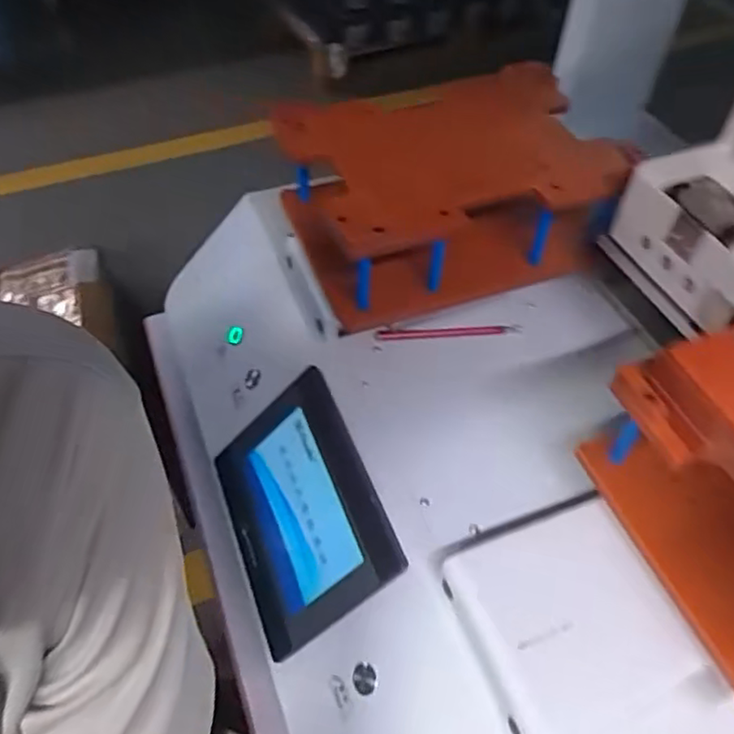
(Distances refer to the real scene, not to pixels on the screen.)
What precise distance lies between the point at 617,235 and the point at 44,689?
0.481m

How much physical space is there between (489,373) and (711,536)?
0.222m

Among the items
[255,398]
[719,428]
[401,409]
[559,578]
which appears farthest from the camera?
[255,398]

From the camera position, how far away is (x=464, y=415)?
0.549m

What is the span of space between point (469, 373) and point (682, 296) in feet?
0.592

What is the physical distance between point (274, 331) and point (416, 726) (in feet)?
1.185

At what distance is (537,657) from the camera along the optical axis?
401 mm

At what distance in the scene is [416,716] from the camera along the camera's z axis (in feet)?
1.434

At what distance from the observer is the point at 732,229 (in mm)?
435

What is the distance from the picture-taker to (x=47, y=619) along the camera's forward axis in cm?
23.5

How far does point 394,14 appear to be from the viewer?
6.674ft

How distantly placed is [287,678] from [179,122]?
2.272 m

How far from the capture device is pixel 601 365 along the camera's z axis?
56.5cm

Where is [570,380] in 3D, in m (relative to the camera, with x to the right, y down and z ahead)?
(0.176, 0.012, 0.561)

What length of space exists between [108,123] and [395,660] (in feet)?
7.927

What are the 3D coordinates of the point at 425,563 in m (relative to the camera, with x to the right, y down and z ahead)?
(0.042, 0.140, 0.461)

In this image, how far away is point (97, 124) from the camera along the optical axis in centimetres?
236.8

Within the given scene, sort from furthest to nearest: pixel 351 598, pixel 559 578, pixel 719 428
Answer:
pixel 351 598 > pixel 559 578 > pixel 719 428

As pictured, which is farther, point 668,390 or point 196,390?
point 196,390

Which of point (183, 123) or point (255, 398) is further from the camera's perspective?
point (183, 123)

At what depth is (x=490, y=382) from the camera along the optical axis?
22.46 inches

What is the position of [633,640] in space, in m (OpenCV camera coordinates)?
(0.166, 0.170, 0.405)

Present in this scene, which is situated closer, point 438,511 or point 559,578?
point 559,578
